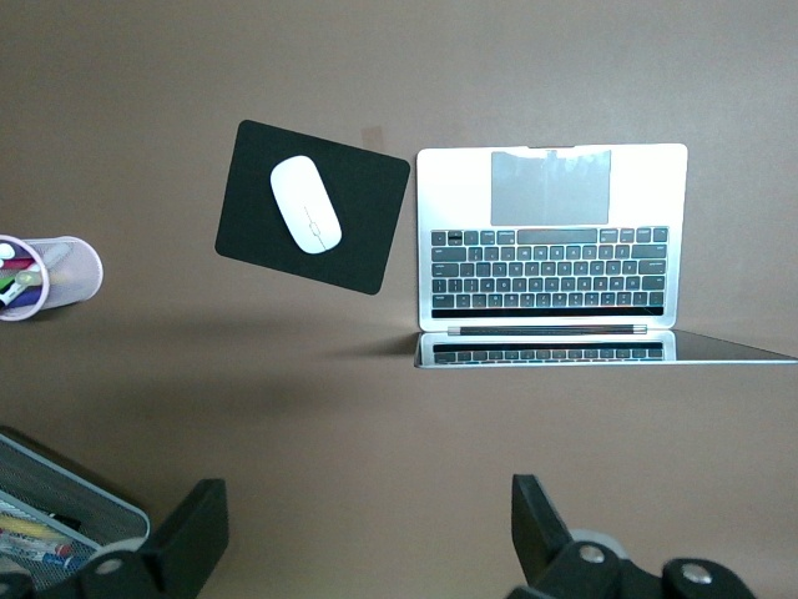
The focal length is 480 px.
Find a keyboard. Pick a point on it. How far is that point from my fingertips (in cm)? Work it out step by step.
Where the fingertips would meet: pixel (372, 487), depth ~ 16.4 cm
Keyboard: pixel (582, 271), depth ~ 56.0 cm
Ahead = object depth - fingertip depth = 56.0 - 16.4 = 39.6 cm
Right of the fingertips ~ 21.9 cm
Down from the fingertips ~ -10.1 cm
Distance = sqrt(ahead**2 + right**2 + down**2) = sqrt(39.6**2 + 21.9**2 + (-10.1)**2) = 46.4 cm
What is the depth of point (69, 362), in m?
0.612
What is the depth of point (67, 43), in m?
0.551
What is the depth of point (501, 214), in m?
0.553
